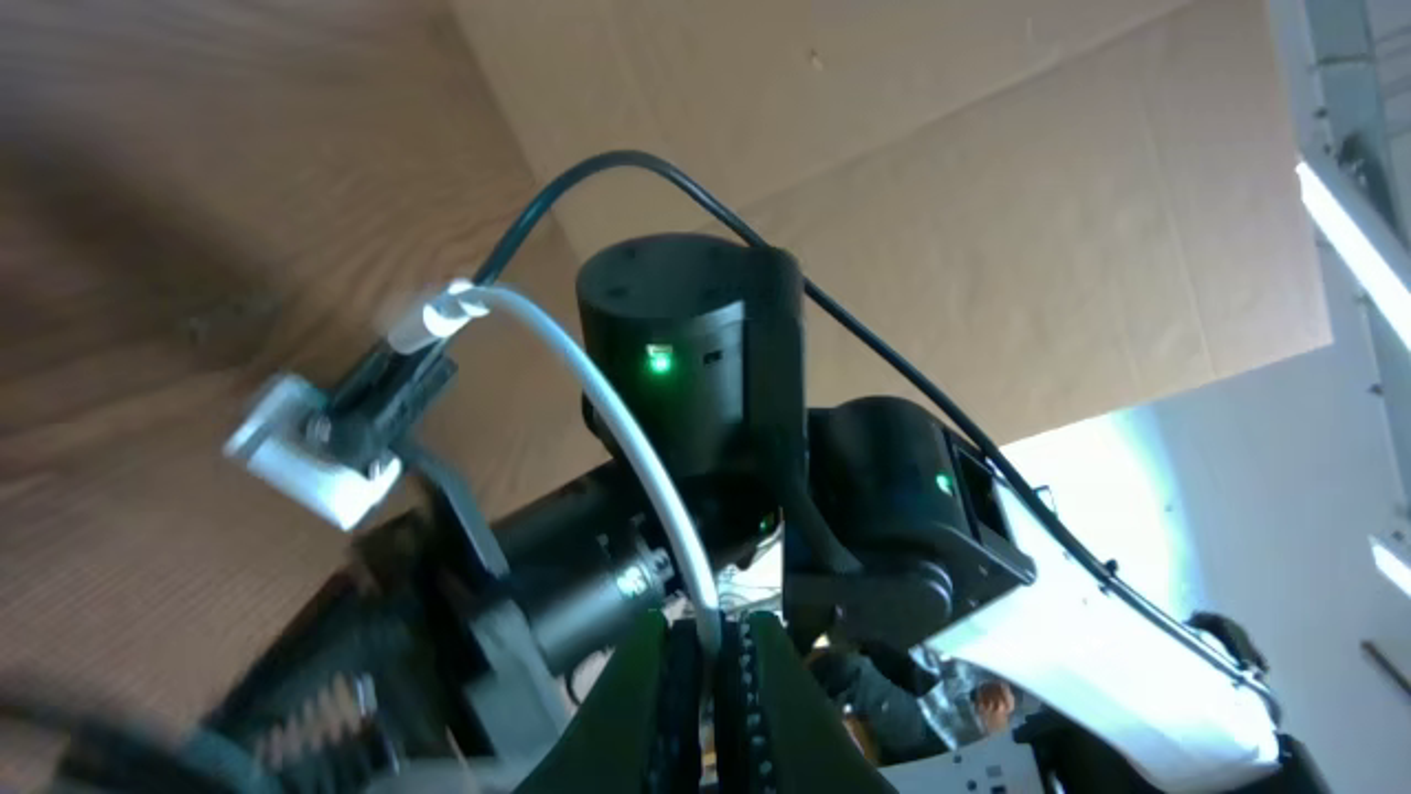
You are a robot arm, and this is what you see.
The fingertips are 34.8 cm off the tabletop.
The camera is 39.0 cm above the tabletop.
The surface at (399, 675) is 22.3 cm above the tabletop.
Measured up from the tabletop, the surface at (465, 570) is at 24.6 cm.
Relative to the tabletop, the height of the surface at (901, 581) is 35.4 cm.
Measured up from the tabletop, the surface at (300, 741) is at 19.9 cm.
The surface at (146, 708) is 0.0 cm above the tabletop.
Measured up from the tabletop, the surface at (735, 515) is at 30.7 cm.
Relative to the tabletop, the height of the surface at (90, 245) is 0.0 cm.
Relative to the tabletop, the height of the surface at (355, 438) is 24.0 cm.
